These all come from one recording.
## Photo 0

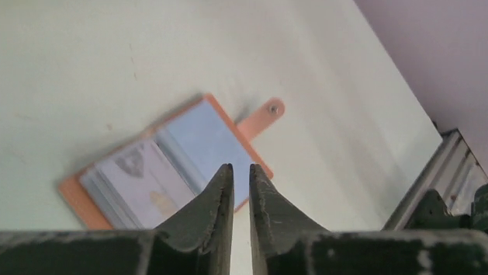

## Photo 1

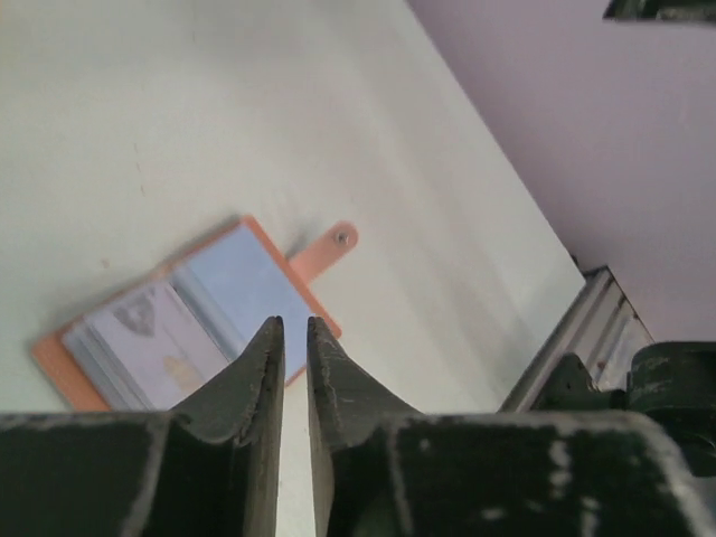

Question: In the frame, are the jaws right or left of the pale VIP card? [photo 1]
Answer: Right.

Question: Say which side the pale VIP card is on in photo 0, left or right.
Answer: Left.

